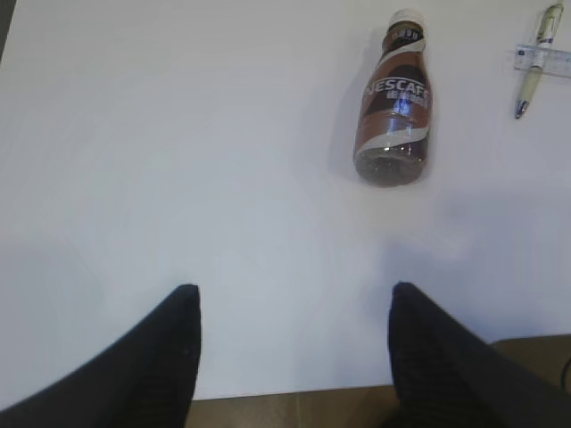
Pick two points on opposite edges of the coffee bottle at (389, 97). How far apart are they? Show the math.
Actual size ≈ 5.6 cm
Edges: (362, 94), (432, 102)
Size in pixels = √((432 - 362)² + (102 - 94)²) = 70 px
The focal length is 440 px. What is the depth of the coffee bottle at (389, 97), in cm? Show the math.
Depth = focal length × actual size / size in pixels = 440 × 5.6 / 70 = 35.2 cm
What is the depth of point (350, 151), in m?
0.393
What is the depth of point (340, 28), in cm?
44.9
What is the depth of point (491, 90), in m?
0.406
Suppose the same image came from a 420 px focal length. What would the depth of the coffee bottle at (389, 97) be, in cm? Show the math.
Depth = focal length × actual size / size in pixels = 420 × 5.6 / 70 = 33.6 cm
